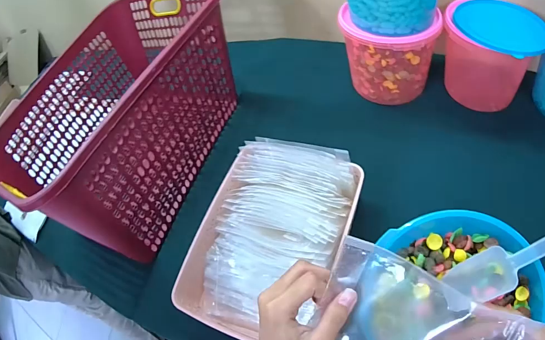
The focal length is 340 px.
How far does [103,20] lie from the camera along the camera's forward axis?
75.1cm

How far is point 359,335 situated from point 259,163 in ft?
1.21

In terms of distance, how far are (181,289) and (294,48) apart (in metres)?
0.74

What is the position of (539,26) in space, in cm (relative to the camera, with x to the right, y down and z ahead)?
(49.1, -28.5, 45.8)

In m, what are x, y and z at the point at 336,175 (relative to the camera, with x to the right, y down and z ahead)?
(0.098, 0.008, 0.520)

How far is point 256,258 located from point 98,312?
847 mm

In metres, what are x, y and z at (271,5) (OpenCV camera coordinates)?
(-0.022, -0.446, 0.855)

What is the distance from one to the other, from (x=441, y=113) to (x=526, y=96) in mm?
217

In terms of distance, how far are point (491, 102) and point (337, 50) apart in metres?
0.47

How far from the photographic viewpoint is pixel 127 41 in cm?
80.1

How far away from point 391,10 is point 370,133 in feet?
0.94

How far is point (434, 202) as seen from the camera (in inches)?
27.40

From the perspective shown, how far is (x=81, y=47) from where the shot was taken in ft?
2.36

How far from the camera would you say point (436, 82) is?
0.68 meters

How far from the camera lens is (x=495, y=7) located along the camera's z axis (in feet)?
1.69

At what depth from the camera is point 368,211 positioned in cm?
72.0

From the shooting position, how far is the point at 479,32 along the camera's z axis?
19.51 inches

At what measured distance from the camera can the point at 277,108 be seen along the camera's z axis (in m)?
0.77
